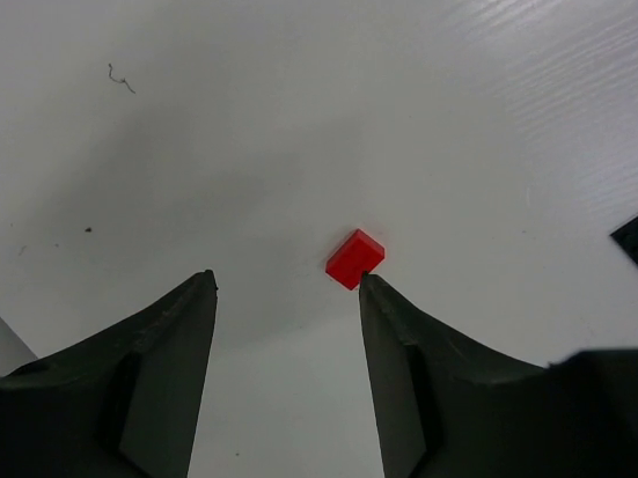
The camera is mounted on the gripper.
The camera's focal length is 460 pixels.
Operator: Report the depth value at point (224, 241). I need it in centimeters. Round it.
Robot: Depth: 22 cm.
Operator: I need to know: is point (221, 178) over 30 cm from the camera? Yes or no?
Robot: no
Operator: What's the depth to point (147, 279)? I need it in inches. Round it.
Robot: Approximately 9 in.
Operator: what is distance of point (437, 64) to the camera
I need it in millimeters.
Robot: Point (437, 64) sits about 174 mm away.
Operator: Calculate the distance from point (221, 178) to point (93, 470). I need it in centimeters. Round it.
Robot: The distance is about 15 cm.
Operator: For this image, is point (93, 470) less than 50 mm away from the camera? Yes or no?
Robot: no
